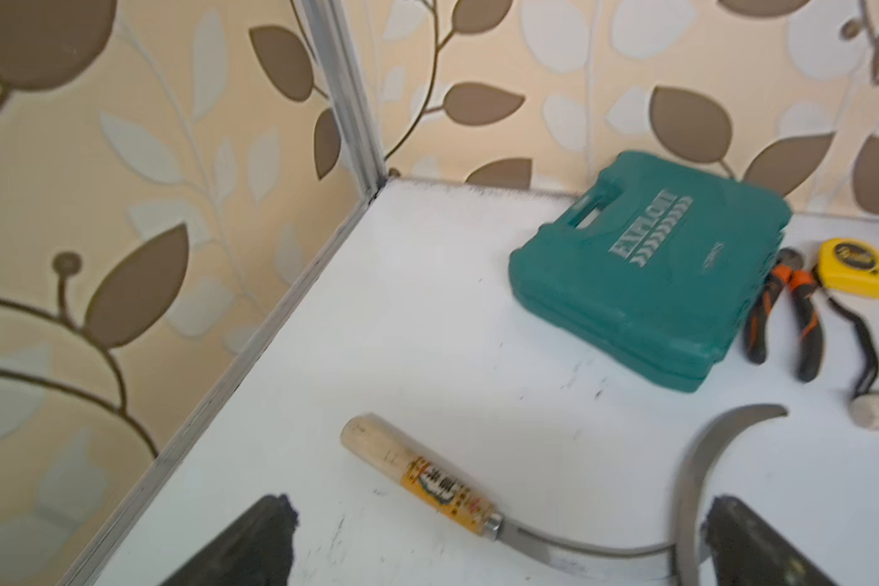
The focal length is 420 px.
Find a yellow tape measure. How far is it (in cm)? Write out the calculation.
Position in the image: (852, 266)
Endpoints: (851, 292), (862, 241)
Size in pixels = sqrt((862 - 851)**2 + (292 - 241)**2) = 52 px
Actual size ~ 5.2 cm
Distance = focal length * actual size / size in pixels = 420 * 5.2 / 52 = 42.0 cm
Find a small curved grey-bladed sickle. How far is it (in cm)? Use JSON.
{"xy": [597, 562], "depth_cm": 26.8}
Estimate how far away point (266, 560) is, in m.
0.085
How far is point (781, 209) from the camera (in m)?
0.411
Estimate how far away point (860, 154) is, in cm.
46.6
